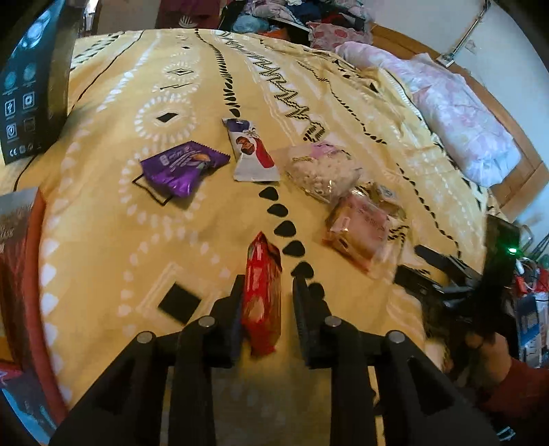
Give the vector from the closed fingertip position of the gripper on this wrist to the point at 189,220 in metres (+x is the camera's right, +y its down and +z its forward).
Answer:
(-0.057, -0.040, 0.007)

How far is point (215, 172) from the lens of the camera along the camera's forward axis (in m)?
0.17

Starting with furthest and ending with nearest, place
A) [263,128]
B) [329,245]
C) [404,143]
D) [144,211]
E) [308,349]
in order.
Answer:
1. [404,143]
2. [263,128]
3. [329,245]
4. [144,211]
5. [308,349]

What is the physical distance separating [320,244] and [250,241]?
0.06 m

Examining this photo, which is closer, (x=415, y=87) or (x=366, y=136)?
(x=366, y=136)

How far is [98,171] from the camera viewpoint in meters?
0.12

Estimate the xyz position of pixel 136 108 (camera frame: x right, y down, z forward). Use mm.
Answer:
(-158, -139, 176)

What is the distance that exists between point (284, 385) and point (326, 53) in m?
1.06

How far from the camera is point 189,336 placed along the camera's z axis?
0.07 m

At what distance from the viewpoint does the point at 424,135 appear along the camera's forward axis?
476 millimetres

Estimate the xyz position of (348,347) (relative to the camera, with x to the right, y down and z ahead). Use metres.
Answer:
(0.026, 0.042, 0.062)

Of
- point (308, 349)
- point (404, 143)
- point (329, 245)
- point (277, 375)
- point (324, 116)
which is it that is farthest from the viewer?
point (404, 143)

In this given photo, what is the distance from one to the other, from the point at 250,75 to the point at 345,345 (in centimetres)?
47.9

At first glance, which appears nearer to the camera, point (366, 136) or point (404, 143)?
point (366, 136)

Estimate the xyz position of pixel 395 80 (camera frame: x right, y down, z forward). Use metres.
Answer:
(0.418, -0.507, 0.495)

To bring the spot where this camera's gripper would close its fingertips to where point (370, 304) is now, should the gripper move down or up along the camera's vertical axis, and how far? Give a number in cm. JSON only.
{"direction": "down", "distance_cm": 2.8}

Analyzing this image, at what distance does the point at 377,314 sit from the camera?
150 mm

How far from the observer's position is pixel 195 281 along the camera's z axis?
0.12 meters

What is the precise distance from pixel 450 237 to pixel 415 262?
174 mm

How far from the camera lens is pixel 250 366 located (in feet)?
0.33

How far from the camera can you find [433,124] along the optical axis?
1.527 feet

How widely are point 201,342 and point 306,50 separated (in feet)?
3.56

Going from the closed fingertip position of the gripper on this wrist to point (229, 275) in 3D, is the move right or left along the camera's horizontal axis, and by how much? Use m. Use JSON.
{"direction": "left", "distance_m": 0.028}

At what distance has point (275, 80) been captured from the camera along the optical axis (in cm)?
39.2

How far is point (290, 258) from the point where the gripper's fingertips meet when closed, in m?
0.03

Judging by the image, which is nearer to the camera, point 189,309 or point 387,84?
point 189,309
